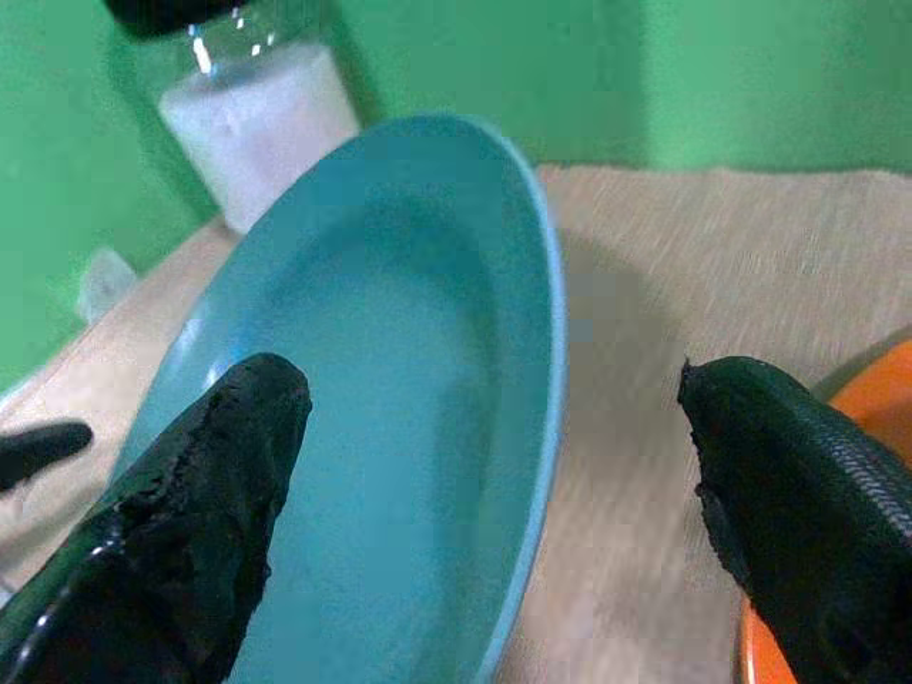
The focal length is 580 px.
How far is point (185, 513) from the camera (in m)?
0.063
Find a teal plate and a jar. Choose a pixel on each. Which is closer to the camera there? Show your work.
Teal plate: at (401, 274), depth ≈ 19.0 cm
Jar: at (242, 79), depth ≈ 29.9 cm
Comparison: 19.0 < 29.9
Answer: teal plate
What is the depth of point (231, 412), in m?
0.078
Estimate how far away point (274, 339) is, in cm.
24.0
